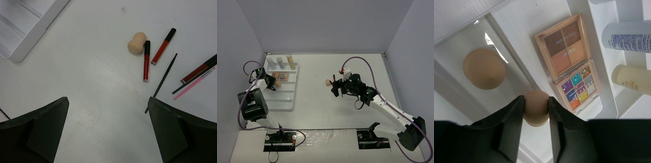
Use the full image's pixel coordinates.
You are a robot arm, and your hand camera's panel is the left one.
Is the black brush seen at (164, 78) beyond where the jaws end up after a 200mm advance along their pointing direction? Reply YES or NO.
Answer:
NO.
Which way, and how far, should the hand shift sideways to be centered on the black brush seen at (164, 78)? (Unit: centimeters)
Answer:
The side-to-side move that centers the gripper on the black brush seen at (164, 78) is 13.5cm right.
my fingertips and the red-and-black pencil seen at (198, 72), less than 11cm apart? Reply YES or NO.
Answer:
NO.
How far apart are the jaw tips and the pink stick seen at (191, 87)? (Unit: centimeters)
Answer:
Right now, the pink stick seen at (191, 87) is 24.8cm from the gripper tips.
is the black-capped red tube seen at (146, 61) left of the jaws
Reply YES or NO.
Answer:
NO.
